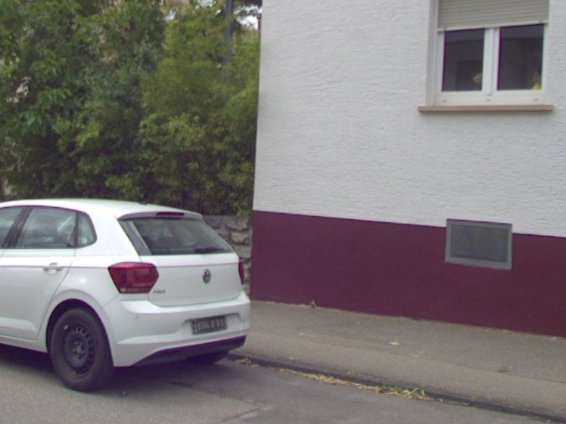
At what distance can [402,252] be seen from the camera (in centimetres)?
892

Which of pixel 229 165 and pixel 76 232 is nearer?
pixel 76 232

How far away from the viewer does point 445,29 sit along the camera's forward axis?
28.8 ft

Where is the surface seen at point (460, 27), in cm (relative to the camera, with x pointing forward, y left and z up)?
(868, -192, 199)

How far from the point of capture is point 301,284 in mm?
9626

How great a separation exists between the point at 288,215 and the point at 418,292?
5.96ft

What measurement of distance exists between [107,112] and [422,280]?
5.13m

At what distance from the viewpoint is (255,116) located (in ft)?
34.7

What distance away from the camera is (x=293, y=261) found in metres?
9.66

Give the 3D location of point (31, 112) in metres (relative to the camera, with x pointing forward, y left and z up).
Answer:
(11.94, 4.14, 1.60)

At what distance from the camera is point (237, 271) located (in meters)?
6.33

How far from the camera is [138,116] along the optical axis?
10.9 meters

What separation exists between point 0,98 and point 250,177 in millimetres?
4922

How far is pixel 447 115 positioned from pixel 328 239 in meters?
1.99

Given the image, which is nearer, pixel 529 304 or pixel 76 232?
pixel 76 232

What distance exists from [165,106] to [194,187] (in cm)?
122

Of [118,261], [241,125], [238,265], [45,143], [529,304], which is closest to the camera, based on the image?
[118,261]

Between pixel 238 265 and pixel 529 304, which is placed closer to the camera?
pixel 238 265

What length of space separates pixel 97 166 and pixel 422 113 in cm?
514

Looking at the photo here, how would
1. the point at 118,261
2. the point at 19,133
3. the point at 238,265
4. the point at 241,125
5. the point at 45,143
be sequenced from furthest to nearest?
the point at 45,143
the point at 19,133
the point at 241,125
the point at 238,265
the point at 118,261

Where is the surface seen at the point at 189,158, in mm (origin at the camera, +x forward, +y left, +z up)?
(10827, 1352, 750)

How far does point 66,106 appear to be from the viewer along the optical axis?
37.0ft

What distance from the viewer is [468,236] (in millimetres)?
8557
